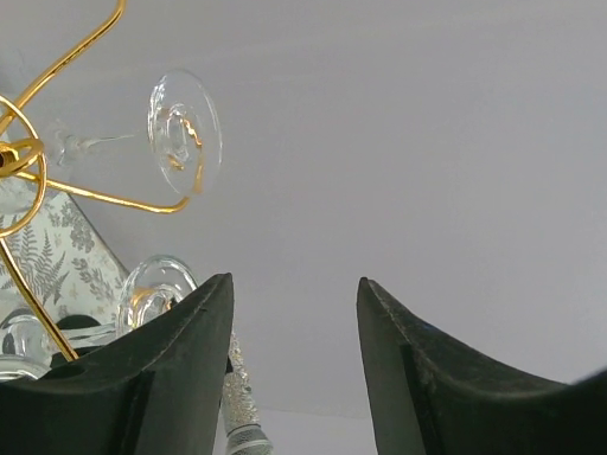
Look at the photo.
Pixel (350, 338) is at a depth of 31.4 inches.
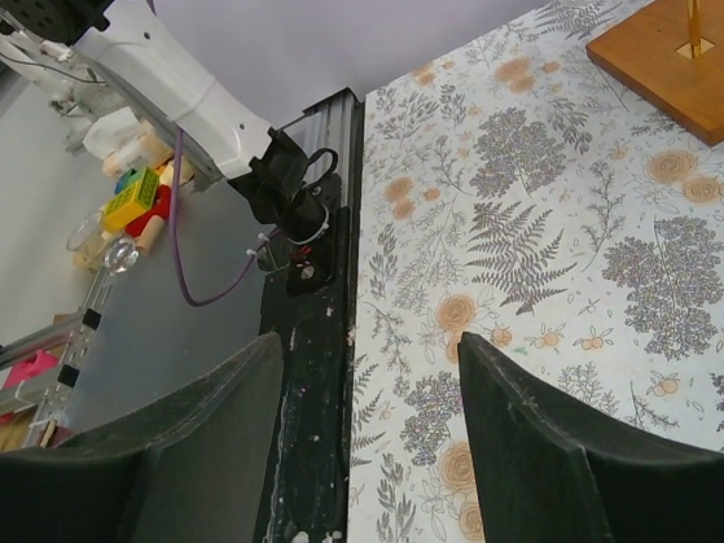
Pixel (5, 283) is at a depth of 84.6 inches.
